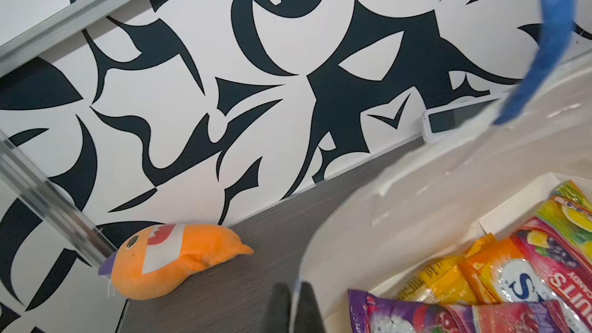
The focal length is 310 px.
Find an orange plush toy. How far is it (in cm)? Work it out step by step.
Location: (168, 252)
Edges: (158, 225), (184, 279)
Span in pixels = √((184 − 158)² + (279 − 225)²) = 60 px
Real span ≈ 9.1 cm
Distance from the camera = focal length × real span ÷ span in pixels = 310 × 9.1 ÷ 60 = 47.0 cm
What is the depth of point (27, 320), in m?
0.45
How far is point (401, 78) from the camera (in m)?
0.55
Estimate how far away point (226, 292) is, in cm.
46.6
